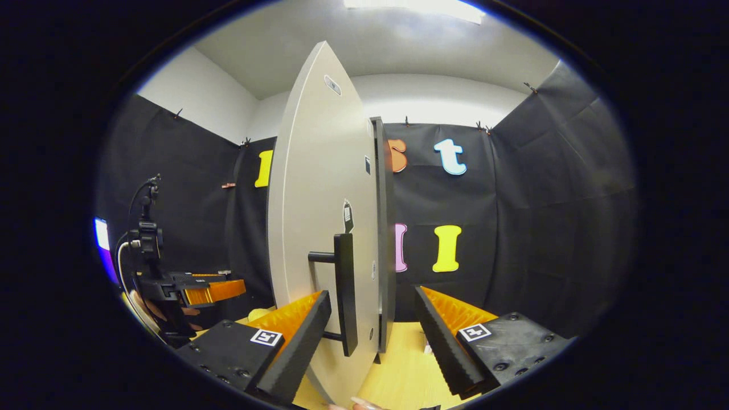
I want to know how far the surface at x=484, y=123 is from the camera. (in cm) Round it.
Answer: About 100 cm from the camera.
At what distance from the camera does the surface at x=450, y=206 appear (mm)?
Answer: Around 936 mm.
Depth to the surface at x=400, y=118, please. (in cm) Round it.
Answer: 114 cm or so.
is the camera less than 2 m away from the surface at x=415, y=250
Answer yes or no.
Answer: Yes
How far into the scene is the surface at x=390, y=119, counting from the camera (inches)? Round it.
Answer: 46 in.
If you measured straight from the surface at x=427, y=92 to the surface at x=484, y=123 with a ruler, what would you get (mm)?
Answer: I get 576 mm.
